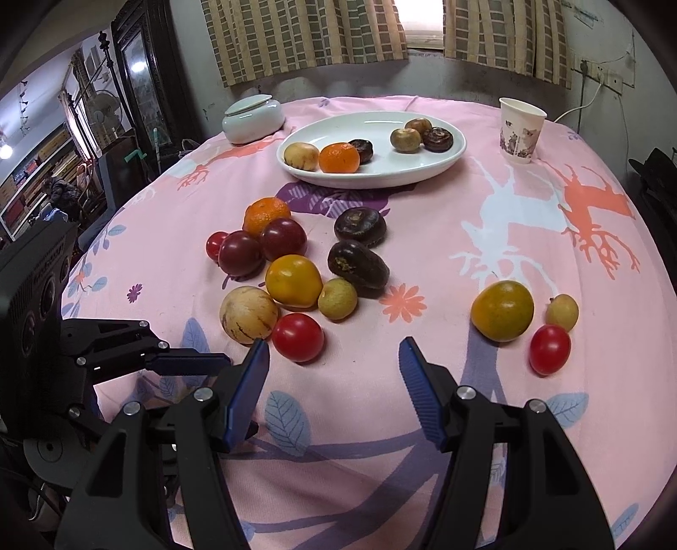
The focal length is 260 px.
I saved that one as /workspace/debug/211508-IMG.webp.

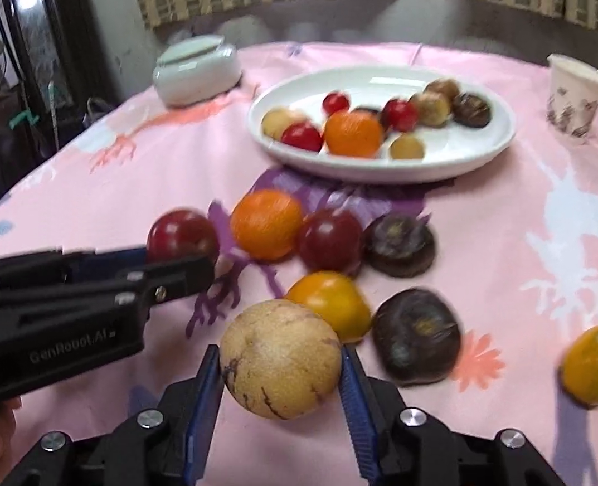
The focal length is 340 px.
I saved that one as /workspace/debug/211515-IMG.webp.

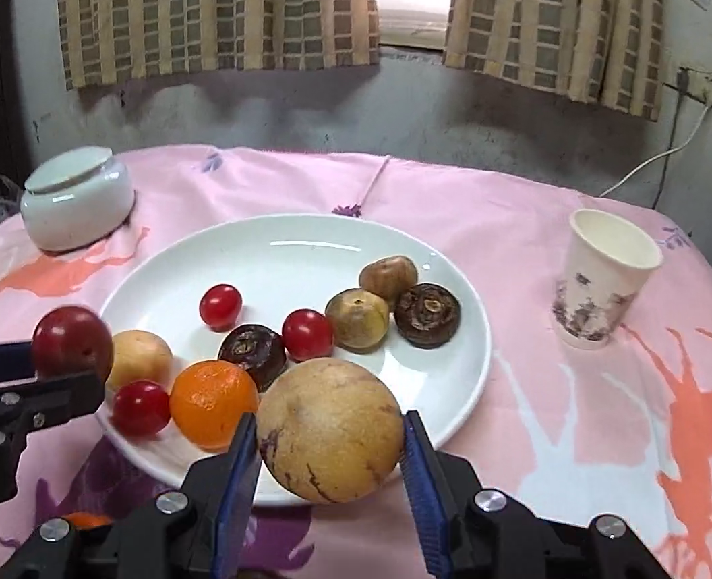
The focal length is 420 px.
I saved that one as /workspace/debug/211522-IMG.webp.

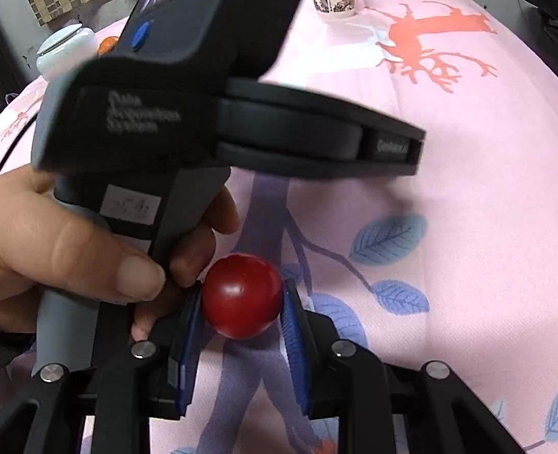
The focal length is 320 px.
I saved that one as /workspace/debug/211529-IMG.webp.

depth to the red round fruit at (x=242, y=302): 10.4 centimetres.
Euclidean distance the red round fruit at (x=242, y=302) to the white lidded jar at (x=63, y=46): 59.9 centimetres.
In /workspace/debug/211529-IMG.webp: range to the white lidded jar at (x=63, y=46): 40.7 centimetres.
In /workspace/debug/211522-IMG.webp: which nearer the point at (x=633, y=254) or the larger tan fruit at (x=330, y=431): The larger tan fruit at (x=330, y=431).
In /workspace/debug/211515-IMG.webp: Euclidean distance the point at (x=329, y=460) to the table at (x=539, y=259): 17.4 centimetres.
